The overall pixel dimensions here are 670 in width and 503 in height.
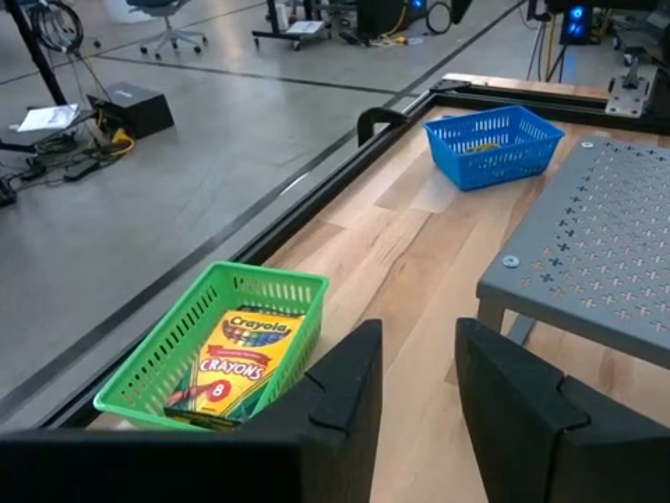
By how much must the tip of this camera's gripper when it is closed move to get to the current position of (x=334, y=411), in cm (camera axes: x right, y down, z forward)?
(-2.1, 0.2, -4.5)

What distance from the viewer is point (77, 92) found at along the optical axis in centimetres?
360.1

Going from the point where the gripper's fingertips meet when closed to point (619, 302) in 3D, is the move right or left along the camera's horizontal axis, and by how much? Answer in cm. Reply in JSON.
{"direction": "right", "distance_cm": 12.4}

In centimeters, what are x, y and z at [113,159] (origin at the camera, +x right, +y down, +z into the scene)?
(-132.8, -55.2, 286.6)

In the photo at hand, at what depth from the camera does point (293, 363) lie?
1.137 ft

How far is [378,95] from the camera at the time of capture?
3.220m

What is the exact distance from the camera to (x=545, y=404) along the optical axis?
0.062 m

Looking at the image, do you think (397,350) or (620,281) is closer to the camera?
(620,281)

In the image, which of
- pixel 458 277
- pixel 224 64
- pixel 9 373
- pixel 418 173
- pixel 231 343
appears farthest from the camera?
pixel 224 64

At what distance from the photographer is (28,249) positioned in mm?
2190

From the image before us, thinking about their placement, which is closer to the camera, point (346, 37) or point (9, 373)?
point (9, 373)

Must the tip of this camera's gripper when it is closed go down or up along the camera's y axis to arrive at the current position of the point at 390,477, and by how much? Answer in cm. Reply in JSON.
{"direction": "down", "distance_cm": 13.1}

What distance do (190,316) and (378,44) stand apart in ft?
14.369

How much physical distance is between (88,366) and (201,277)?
4.621ft

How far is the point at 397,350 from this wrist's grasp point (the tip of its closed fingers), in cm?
28.2

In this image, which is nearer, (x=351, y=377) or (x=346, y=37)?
(x=351, y=377)

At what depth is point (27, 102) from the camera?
353.9 centimetres

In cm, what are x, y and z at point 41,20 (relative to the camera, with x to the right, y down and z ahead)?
(-170.0, -134.5, 279.9)

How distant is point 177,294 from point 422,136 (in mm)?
1370

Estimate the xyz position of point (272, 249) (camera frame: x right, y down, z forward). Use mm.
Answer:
(-67, -2, 507)

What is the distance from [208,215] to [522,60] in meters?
2.764

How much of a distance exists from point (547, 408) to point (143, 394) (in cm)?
32.7

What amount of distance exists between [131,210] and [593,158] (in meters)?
2.375

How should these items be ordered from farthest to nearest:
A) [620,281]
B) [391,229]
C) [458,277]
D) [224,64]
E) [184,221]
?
[224,64], [184,221], [391,229], [458,277], [620,281]

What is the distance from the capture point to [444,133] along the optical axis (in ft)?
2.018

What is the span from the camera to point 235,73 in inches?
154.64

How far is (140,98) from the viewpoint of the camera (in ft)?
10.013
